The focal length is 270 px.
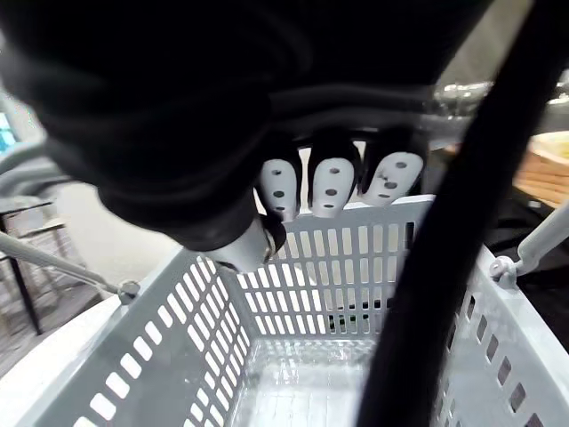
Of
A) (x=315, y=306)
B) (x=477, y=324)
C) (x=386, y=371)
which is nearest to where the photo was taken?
(x=386, y=371)

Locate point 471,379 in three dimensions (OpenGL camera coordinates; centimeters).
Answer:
(11.7, -9.4, -16.0)

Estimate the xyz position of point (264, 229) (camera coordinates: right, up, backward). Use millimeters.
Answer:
(-5, -2, -97)

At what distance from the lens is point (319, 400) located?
0.310m

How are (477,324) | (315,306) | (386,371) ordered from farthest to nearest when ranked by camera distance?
(315,306) → (477,324) → (386,371)

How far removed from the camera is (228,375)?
304 millimetres

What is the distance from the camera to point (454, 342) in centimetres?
18.1

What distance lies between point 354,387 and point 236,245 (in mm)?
315

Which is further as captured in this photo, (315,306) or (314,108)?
(315,306)

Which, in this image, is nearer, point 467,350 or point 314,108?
point 314,108

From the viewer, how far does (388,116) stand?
0.072m

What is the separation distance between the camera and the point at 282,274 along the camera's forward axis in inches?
12.02

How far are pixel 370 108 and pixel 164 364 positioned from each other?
0.229 metres

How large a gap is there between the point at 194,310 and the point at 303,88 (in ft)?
0.782

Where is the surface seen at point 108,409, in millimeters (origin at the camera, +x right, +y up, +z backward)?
(-100, -110, -158)

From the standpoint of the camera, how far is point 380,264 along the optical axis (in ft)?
0.916

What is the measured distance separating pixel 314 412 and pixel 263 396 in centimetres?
6.3

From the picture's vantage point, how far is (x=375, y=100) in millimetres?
69

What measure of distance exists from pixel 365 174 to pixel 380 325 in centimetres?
28.4

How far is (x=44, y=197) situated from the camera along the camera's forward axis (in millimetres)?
83

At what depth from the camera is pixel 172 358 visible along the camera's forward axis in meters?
0.220

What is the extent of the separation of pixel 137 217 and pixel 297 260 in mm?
240

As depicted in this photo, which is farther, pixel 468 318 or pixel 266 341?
pixel 266 341
